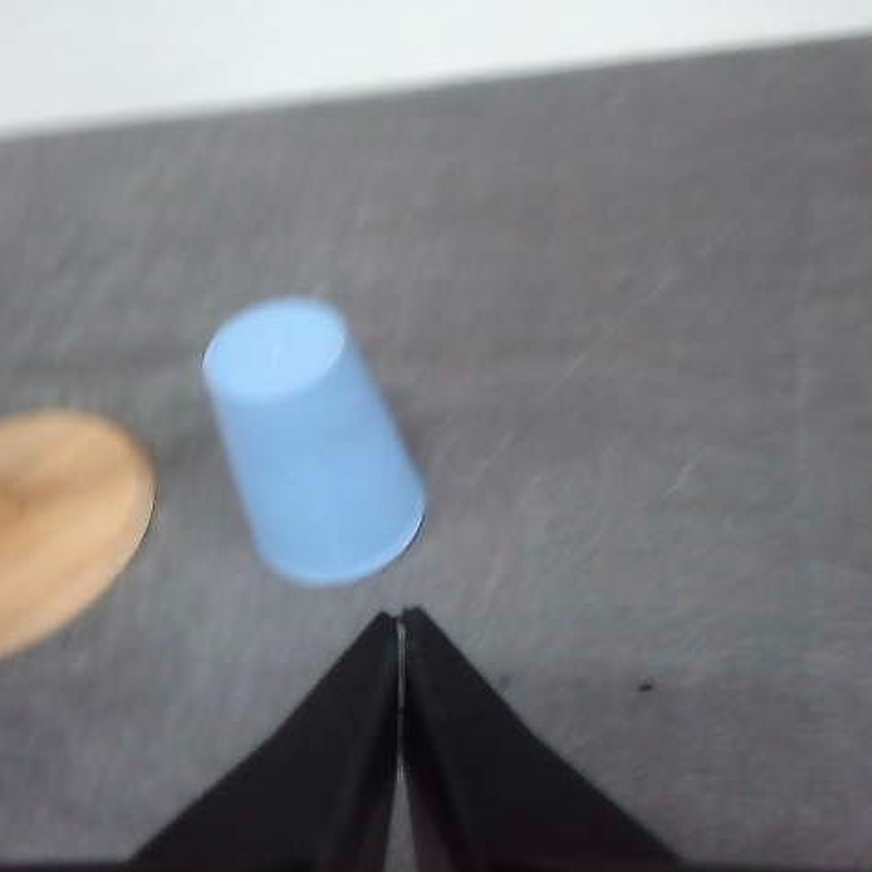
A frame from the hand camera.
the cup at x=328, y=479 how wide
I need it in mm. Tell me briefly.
I'd estimate 68 mm.
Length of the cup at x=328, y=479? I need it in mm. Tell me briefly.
About 126 mm.
